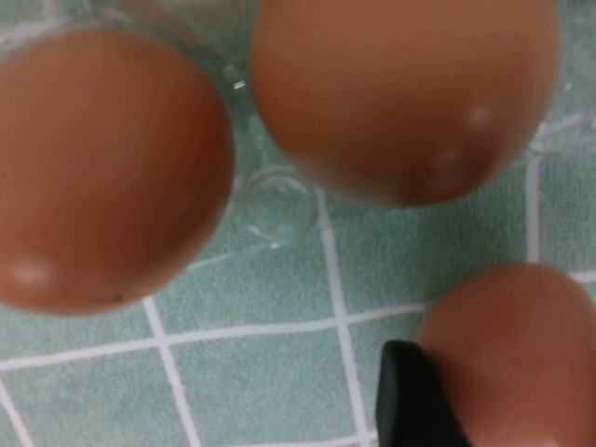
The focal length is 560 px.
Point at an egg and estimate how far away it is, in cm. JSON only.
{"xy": [116, 143], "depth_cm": 8.9}
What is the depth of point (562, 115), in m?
0.133
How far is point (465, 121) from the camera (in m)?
0.088
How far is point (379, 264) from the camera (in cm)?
15.2
